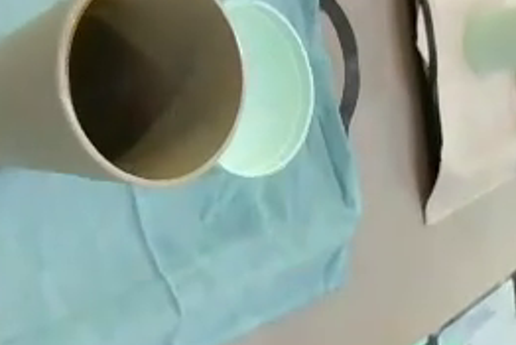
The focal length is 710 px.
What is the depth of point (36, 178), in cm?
38.5
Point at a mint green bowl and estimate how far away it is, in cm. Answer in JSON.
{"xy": [276, 115], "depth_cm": 46.9}
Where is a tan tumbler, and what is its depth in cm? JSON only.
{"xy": [119, 87], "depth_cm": 33.9}
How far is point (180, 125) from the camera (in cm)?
30.9
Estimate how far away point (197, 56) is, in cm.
30.0
